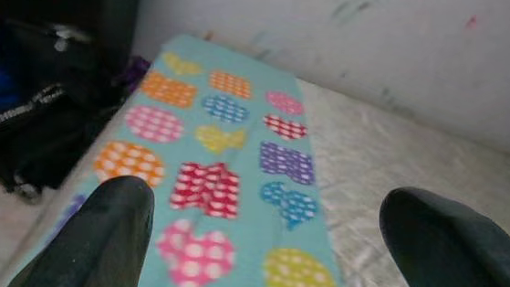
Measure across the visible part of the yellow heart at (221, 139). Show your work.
Physical size ~ 11.1 cm
Edge pixels: (196, 136), (243, 143)
Size in pixels = sqrt((243 - 196)**2 + (143 - 136)**2) = 48 px
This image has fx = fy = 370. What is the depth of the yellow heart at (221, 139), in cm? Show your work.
Distance from the camera = focal length * physical size / size in pixels = 370 * 11.1 / 48 = 85.6 cm
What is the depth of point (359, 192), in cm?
88.4
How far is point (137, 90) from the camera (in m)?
0.878
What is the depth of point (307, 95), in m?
1.283
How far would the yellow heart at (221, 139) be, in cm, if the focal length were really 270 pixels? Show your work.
Distance from the camera = focal length * physical size / size in pixels = 270 * 11.1 / 48 = 62.4 cm
